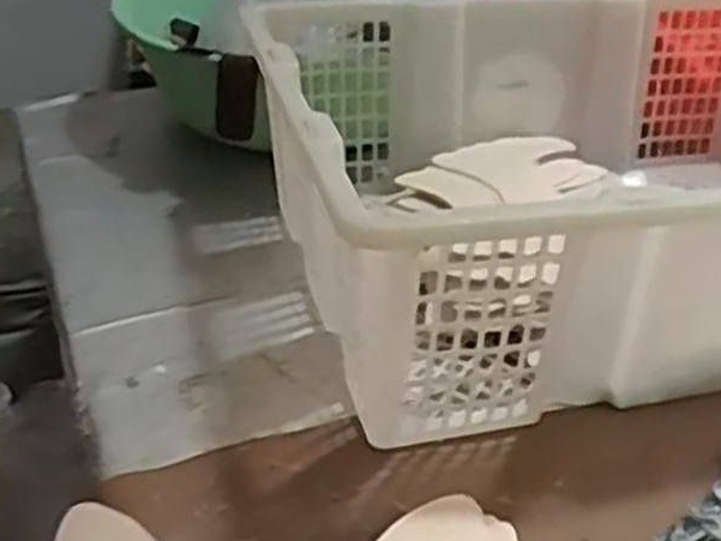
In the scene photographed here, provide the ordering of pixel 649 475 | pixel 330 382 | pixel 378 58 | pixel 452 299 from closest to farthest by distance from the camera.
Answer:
pixel 452 299, pixel 649 475, pixel 330 382, pixel 378 58

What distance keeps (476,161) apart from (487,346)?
0.925 ft

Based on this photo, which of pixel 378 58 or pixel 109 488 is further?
pixel 378 58

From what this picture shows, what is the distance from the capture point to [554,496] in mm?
527

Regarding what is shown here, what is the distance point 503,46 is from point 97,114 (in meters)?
0.392

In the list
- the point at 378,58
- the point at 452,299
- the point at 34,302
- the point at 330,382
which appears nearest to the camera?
the point at 452,299

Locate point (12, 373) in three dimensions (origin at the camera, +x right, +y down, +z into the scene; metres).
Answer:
(-0.520, 0.154, 1.478)

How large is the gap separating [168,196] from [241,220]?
0.072 metres

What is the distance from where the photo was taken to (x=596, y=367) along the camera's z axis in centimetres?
55.2

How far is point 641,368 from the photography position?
1.839ft

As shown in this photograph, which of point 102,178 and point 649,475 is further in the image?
point 102,178

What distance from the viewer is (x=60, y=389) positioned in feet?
5.063

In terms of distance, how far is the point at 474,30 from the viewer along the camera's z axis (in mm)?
744

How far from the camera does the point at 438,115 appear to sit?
787 millimetres

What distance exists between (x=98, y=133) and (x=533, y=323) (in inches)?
19.64

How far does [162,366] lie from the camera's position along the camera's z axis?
0.617 metres

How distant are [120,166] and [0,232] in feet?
2.126

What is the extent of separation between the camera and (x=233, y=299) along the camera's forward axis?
26.76 inches

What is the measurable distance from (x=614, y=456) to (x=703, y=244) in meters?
0.139

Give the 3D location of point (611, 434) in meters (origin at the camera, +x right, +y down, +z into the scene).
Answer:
(0.152, 0.100, 0.567)

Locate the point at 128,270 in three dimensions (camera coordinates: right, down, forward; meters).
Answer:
(-0.167, 0.000, 0.703)

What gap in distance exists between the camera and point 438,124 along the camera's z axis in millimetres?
794

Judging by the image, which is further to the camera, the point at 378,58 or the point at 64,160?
the point at 64,160
